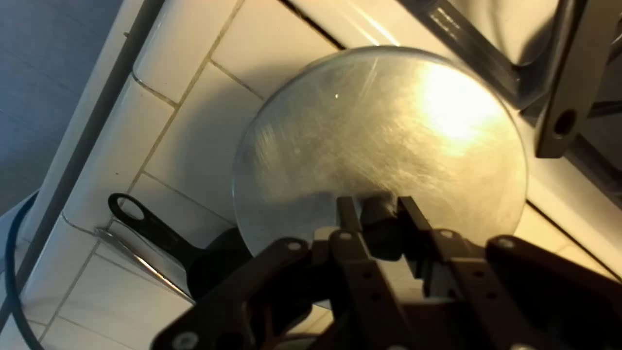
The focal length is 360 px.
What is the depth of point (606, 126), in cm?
27.0
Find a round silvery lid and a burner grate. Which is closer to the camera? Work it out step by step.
Round silvery lid: at (335, 140), depth ≈ 17.8 cm
Burner grate: at (476, 44), depth ≈ 24.5 cm
Comparison: 17.8 < 24.5
Closer to the camera: round silvery lid
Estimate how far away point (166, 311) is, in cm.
37.7
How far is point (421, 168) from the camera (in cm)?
17.9
